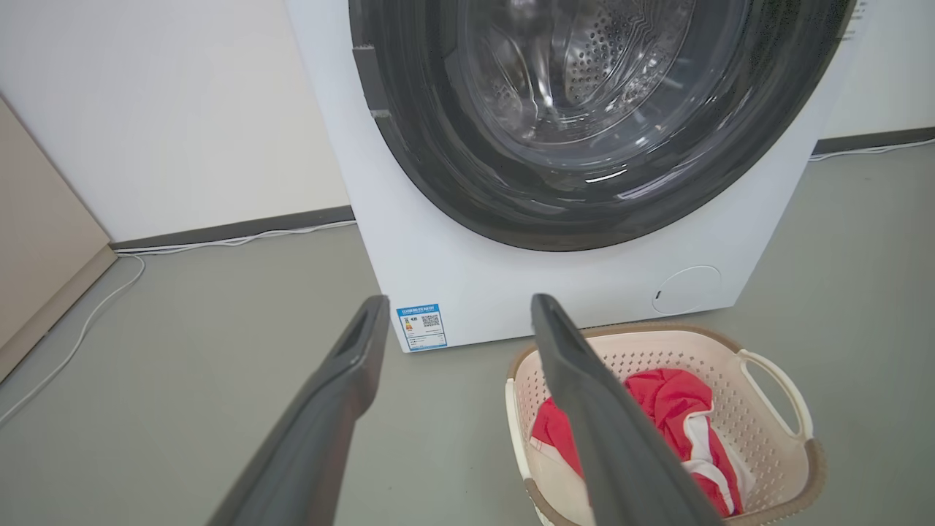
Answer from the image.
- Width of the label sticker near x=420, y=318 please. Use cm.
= 6.7
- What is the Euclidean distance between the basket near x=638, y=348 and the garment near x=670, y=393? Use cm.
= 6.9
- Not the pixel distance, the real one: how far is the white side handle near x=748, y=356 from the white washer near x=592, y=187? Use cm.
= 27.5
